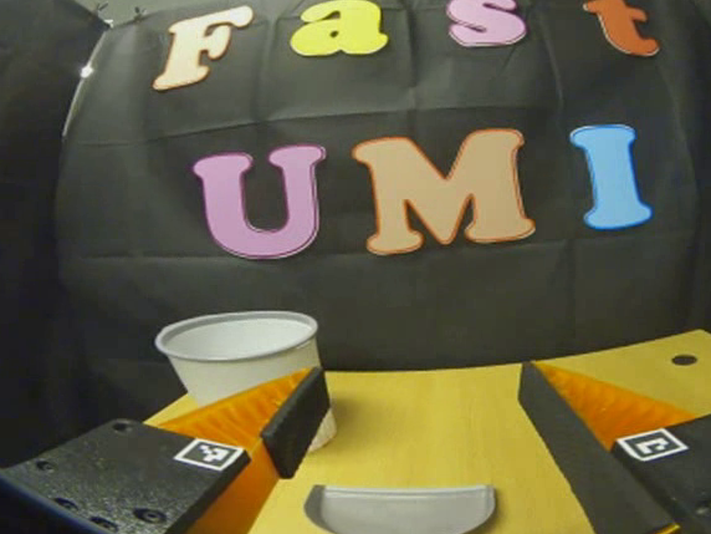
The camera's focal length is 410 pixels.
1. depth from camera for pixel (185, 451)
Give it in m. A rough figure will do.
0.07
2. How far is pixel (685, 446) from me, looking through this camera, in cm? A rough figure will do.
5
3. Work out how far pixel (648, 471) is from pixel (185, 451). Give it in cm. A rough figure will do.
9
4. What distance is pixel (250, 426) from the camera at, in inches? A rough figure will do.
4
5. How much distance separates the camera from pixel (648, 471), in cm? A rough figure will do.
5
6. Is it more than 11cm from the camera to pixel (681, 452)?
no
